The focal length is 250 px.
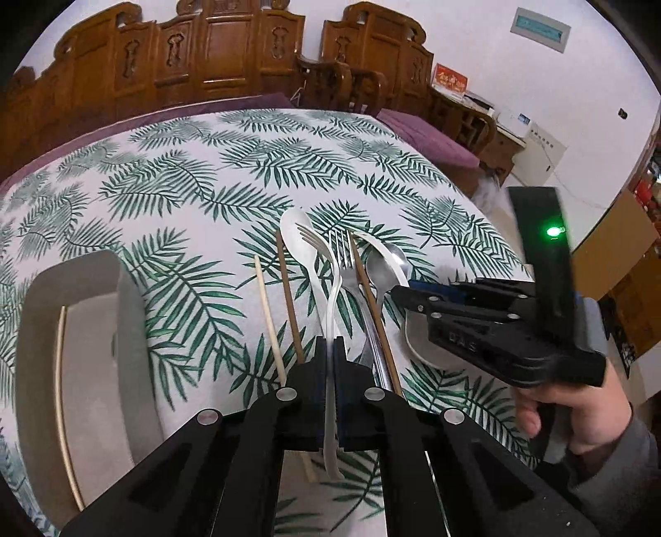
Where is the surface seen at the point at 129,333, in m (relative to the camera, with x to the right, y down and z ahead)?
(-0.136, 0.035, 0.130)

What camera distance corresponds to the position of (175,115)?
2.305 ft

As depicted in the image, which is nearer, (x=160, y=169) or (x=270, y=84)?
(x=160, y=169)

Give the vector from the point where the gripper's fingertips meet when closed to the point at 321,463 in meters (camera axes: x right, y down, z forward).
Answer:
(-0.006, 0.090, 0.011)

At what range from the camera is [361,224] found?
11.62 inches

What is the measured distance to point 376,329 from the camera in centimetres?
21.0

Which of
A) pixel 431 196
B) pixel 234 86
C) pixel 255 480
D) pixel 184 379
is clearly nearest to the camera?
pixel 255 480

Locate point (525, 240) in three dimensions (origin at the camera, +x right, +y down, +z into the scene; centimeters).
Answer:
(9.7, -2.0, 9.8)

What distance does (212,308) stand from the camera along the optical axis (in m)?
0.19

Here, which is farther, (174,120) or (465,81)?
(465,81)

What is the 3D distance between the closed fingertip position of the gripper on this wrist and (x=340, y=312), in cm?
8.8

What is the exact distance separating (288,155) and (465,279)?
316mm

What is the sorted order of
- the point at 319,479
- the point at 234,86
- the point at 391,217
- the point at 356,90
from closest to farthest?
the point at 319,479 → the point at 391,217 → the point at 356,90 → the point at 234,86

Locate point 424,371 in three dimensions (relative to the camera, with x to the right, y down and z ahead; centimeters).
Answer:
(8.1, 7.8, 19.9)

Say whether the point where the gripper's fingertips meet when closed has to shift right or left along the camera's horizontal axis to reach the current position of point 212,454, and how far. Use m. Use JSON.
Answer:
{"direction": "left", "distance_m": 0.033}

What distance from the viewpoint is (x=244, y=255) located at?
23.2 cm

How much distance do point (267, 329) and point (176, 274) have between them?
0.338 ft

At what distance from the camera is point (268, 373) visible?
174 millimetres

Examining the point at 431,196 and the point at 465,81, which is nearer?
the point at 431,196

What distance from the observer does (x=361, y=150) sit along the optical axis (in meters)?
0.43

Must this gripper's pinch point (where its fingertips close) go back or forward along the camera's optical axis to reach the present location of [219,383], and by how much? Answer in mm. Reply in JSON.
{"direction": "forward", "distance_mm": 30}

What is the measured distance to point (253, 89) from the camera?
884 mm

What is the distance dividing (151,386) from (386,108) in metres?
1.54

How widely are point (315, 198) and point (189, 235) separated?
0.16m

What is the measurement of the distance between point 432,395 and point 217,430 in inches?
7.13

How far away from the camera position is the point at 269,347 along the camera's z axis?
18.6 cm

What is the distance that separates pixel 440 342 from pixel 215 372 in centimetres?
15.8
